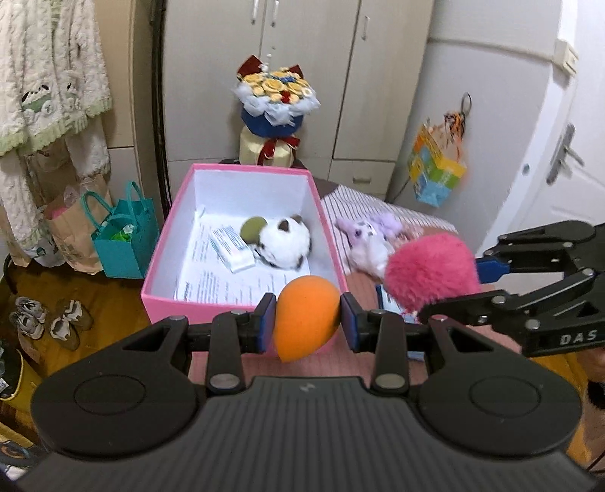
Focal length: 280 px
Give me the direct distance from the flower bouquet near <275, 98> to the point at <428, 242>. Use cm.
71.4
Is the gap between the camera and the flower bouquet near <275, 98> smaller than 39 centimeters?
No
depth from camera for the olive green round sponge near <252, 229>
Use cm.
45.0
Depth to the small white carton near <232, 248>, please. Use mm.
421
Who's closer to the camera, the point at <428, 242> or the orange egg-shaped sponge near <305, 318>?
orange egg-shaped sponge near <305, 318>
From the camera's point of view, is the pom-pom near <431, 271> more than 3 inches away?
Yes
